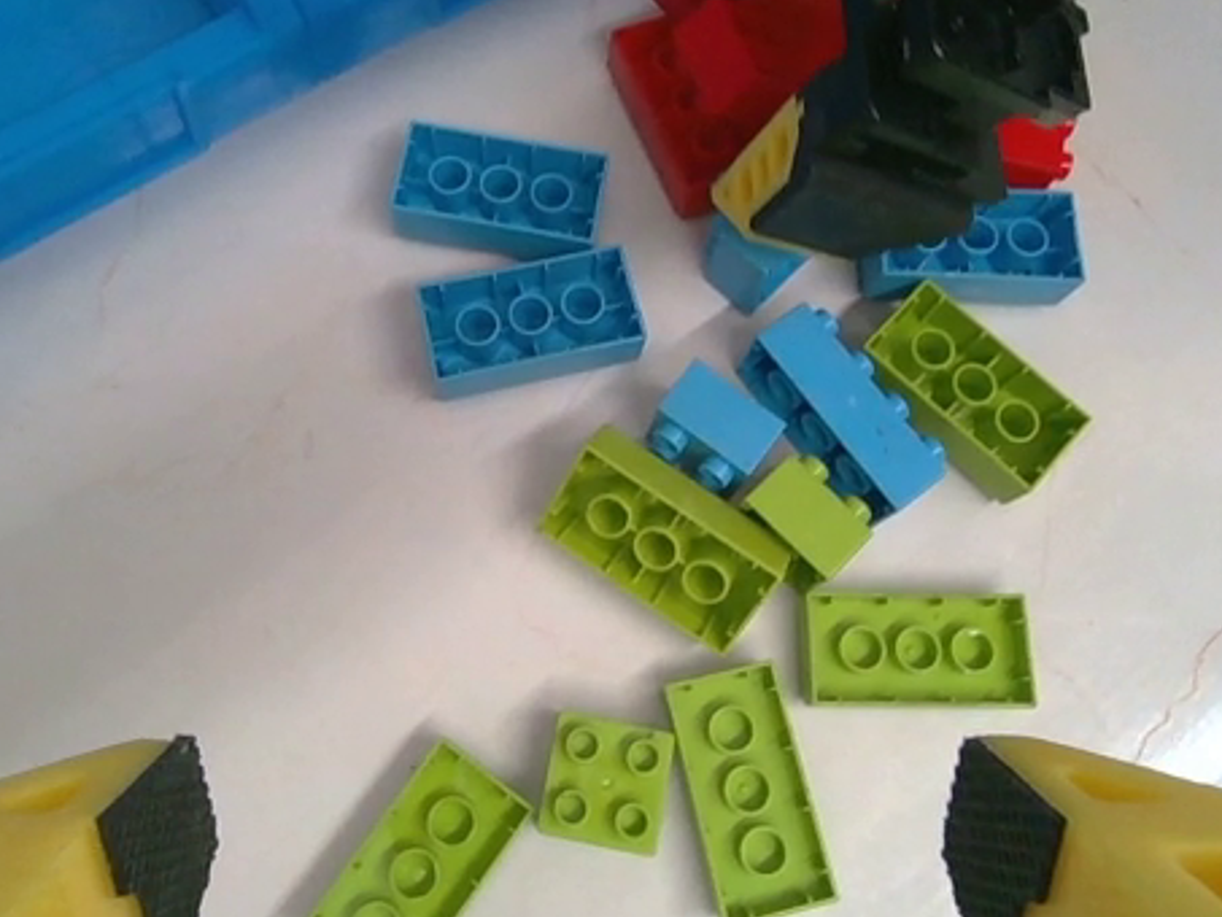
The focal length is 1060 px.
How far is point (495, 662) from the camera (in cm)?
30.6
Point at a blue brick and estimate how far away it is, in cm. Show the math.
Location: (559, 316)
Edges: (431, 343), (634, 301)
Apparent span = sqrt((634 - 431)^2 + (343 - 301)^2) = 207 px
Physical span ≈ 6.3 cm
Depth = focal length * physical span / apparent span = 1060 * 6.3 / 207 = 32.3 cm
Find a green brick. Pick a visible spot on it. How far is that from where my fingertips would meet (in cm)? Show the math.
Where the fingertips would meet: pixel (574, 792), depth ≈ 9.4 cm
Green brick: pixel (996, 413), depth ≈ 31.2 cm
Ahead = object depth - fingertip depth = 31.2 - 9.4 = 21.8 cm
Right of the fingertips ≈ 12.8 cm
Down from the fingertips ≈ -3.0 cm
Straight-line distance = sqrt(ahead^2 + right^2 + down^2) = sqrt(21.8^2 + 12.8^2 + (-3.0)^2) = 25.5 cm
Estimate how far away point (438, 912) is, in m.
0.28
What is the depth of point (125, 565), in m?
0.31
